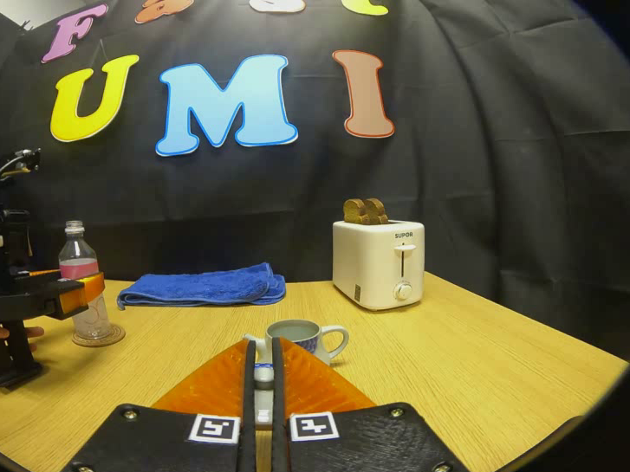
**What's the length of the vector from the coaster seen at x=111, y=339 to the spot at pixel x=145, y=74?**
29.1 inches.

**Please estimate how far the spot at pixel x=315, y=74 lies from the teapot lid seen at x=264, y=375.**
29.5 inches.

**Where along the depth axis is the bottle seen at x=78, y=251, counting from the camera?**
10.2 inches.

**What's the depth to the coaster seen at x=111, y=339?**
11.9 inches.

**Is the teapot lid seen at x=264, y=375 less than 2.5 inches from the camera?**
No.

**What's the distance between the spot at pixel x=347, y=29 and the bottle seen at x=78, y=251?**
37.0 inches.

**For the spot at pixel x=412, y=244 and the spot at pixel x=495, y=268, whose distance to the camera is larger?**
The spot at pixel x=495, y=268.

